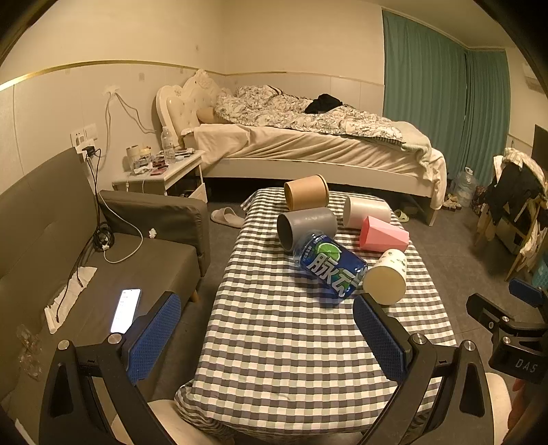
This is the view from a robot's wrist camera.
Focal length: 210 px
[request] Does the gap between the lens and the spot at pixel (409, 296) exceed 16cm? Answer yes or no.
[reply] Yes.
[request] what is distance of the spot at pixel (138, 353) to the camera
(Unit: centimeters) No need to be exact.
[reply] 6cm.
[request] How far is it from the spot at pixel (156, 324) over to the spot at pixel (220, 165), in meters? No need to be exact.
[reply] Best guess: 1.41m.
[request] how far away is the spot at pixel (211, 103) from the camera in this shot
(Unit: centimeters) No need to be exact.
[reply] About 164cm from the camera.
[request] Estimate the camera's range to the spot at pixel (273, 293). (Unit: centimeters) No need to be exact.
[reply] Around 32cm.
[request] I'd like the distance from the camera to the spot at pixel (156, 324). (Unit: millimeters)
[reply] It's roughly 81mm from the lens.
